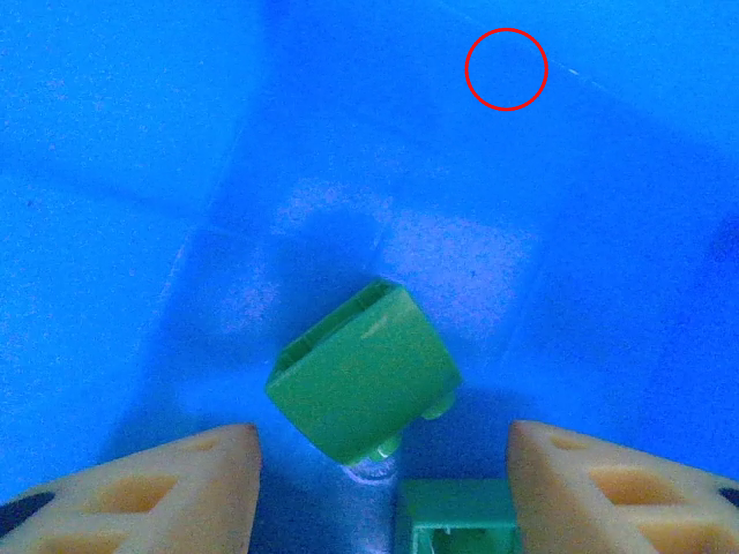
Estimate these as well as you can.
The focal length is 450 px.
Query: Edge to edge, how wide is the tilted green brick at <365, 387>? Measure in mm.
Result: 32 mm
